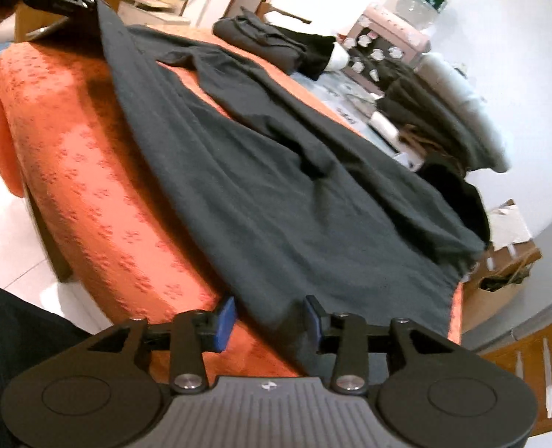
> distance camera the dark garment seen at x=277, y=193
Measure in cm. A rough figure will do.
25 cm.
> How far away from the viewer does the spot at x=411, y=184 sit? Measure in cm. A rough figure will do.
33 cm.
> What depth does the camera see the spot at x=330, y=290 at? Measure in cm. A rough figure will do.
20 cm.
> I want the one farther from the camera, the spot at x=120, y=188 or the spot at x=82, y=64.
The spot at x=82, y=64.
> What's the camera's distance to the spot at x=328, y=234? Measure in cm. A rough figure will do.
24 cm.
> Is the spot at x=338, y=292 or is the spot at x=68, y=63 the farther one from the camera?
The spot at x=68, y=63.
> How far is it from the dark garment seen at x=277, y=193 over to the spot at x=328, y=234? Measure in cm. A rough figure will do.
6 cm.
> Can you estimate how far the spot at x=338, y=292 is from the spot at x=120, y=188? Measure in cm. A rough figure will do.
18 cm.
